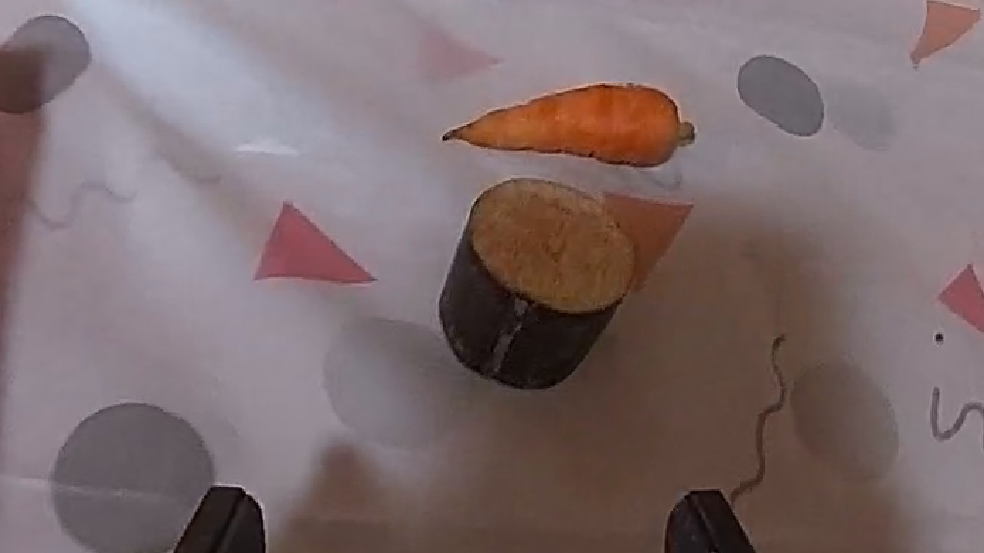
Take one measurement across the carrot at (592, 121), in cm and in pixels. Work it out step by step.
Real span ≈ 5.4 cm
Endpoints: (489, 111), (692, 132)
Span in the image = √((692 − 489)² + (132 − 111)²) = 204 px
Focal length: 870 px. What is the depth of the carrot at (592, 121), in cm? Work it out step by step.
Depth = focal length × real span / span in the image = 870 × 5.4 / 204 = 23.0 cm
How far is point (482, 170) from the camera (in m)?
0.21
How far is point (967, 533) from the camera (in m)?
0.17
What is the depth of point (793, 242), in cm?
21.9
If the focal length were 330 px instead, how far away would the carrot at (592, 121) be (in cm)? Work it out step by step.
Depth = focal length × real span / span in the image = 330 × 5.4 / 204 = 8.7 cm
